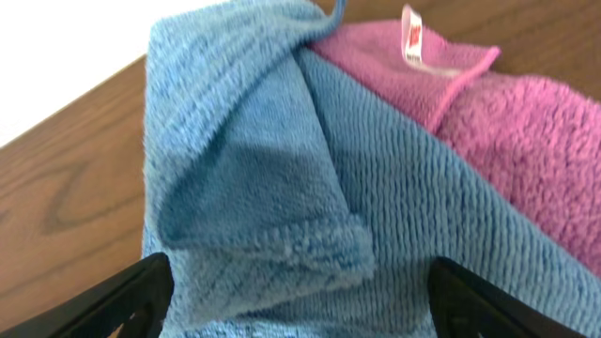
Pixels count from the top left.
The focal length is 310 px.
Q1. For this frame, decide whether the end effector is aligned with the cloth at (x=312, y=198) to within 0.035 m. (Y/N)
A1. Y

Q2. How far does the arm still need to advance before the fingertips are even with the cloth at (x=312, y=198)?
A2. About 1.3 cm, forward only.

